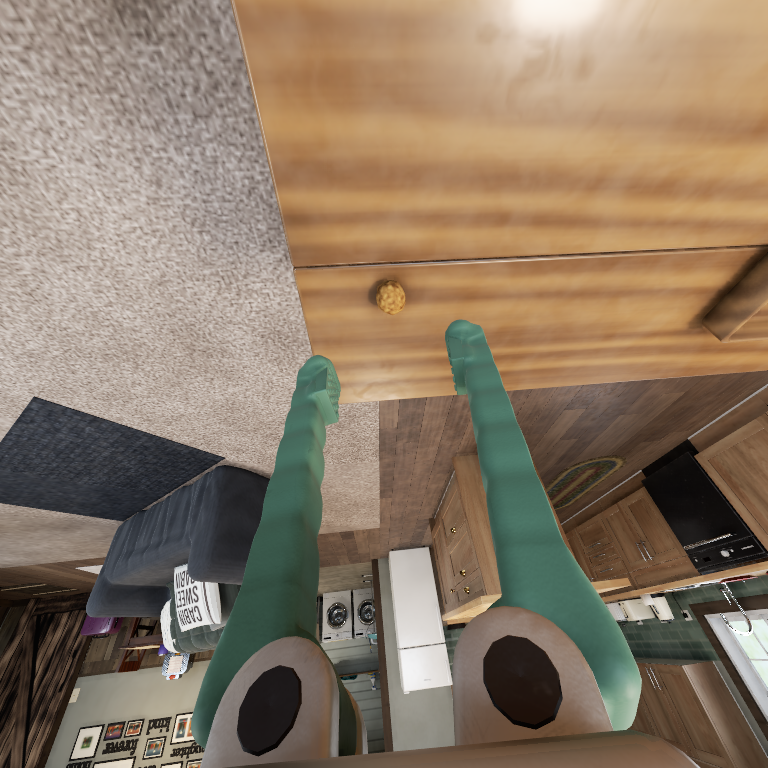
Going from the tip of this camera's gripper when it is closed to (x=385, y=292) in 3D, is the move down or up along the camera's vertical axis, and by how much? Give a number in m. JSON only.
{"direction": "up", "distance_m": 0.076}

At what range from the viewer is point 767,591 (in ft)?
8.37

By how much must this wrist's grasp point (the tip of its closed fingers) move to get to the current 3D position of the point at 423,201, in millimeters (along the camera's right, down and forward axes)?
(30, -141, 97)

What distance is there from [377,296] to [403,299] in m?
0.03

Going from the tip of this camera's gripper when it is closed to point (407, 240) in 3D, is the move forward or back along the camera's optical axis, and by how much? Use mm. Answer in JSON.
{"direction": "forward", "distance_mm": 122}

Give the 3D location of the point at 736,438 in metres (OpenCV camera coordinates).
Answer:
(2.397, 0.371, 2.183)

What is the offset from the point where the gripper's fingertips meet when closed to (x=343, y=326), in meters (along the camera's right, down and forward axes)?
(-0.050, -0.053, 0.192)

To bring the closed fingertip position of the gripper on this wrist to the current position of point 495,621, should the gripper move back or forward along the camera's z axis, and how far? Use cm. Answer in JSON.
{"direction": "back", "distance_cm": 12.5}

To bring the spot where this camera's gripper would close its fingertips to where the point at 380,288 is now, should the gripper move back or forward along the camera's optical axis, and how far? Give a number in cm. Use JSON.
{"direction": "forward", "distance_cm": 14.3}

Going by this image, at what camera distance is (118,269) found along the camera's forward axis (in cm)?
104.6

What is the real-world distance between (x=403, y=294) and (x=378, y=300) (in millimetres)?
26

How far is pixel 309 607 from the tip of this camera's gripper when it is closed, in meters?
0.12

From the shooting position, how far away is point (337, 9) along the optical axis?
0.605ft

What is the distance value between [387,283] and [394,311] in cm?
2.8

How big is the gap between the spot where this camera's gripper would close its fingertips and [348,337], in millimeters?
215

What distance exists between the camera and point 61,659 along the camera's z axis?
409.5cm

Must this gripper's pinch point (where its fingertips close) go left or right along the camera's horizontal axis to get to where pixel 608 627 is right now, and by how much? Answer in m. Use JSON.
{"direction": "right", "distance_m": 0.028}

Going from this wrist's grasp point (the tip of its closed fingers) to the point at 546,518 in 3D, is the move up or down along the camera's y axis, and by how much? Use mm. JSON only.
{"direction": "down", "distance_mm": 39}

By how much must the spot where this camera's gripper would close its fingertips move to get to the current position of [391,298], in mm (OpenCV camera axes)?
(4, -71, 139)

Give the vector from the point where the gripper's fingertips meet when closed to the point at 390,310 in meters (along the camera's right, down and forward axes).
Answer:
(0.003, -0.061, 0.148)
